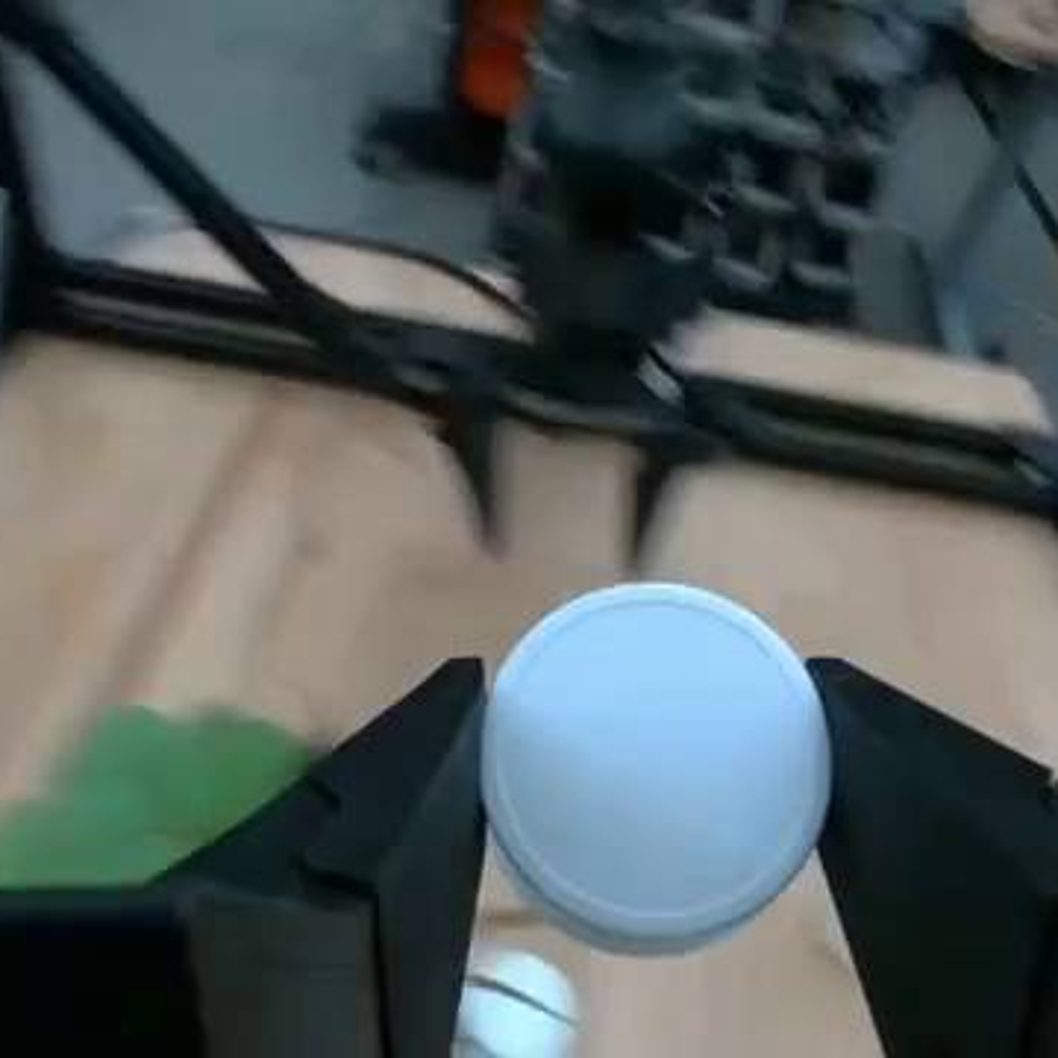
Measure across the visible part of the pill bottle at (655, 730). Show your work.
True size: about 4.0 cm
Endpoints: (655, 583), (655, 953)
Size in the image = 953 - 583 = 370 px
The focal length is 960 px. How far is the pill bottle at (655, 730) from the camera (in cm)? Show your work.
Depth = focal length * true size / size in the image = 960 * 4.0 / 370 = 10.4 cm
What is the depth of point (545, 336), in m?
0.456
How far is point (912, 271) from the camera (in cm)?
276.7
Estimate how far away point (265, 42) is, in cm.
321.3
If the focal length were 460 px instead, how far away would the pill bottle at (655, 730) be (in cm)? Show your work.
Depth = focal length * true size / size in the image = 460 * 4.0 / 370 = 5.0 cm
